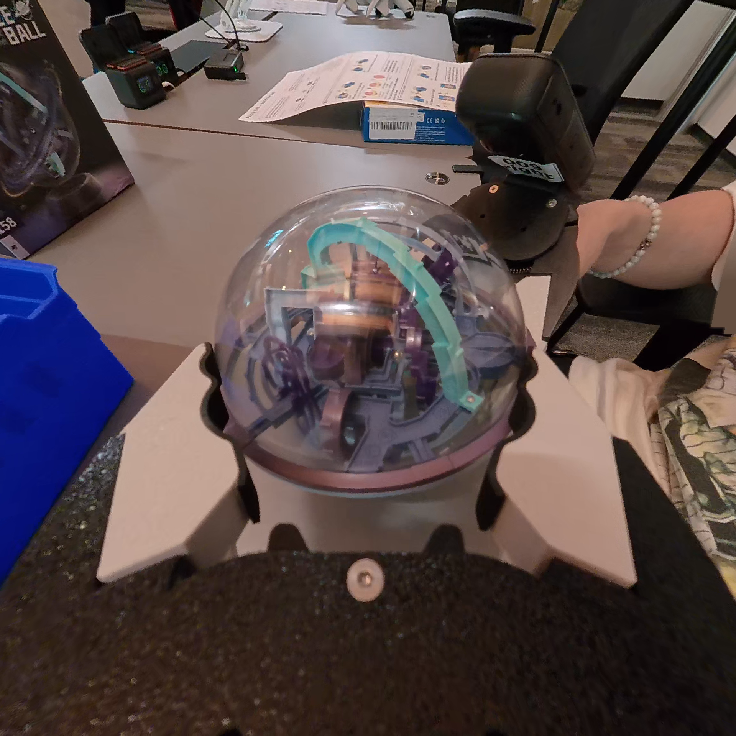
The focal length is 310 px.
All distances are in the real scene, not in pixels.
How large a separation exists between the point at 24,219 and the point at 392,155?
1.511 feet

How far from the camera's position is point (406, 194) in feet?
0.450

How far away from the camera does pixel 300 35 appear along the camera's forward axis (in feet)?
2.913

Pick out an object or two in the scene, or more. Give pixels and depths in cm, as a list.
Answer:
- dark printed box (48, 131): 30.2 cm
- maze ball (368, 330): 11.4 cm
- blue bin (51, 358): 17.2 cm
- grey table (199, 207): 38.0 cm

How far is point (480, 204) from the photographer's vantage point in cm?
21.4

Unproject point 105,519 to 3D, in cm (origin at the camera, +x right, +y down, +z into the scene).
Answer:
(-5.3, 3.1, 6.2)

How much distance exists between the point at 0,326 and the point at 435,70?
0.772m

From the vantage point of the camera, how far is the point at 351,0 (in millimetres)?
1051

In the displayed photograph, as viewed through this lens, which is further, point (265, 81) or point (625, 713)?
point (265, 81)

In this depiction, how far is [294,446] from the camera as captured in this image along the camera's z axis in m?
0.115

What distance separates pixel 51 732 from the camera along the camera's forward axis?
38 millimetres

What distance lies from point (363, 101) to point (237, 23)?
2.491 ft

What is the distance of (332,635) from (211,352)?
10.3cm

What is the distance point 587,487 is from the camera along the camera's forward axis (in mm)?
69

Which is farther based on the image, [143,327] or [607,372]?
[607,372]

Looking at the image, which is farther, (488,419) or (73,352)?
(73,352)

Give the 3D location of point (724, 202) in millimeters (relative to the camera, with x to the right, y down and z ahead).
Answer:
(322, -150, 279)

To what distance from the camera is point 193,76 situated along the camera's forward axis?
0.647 m
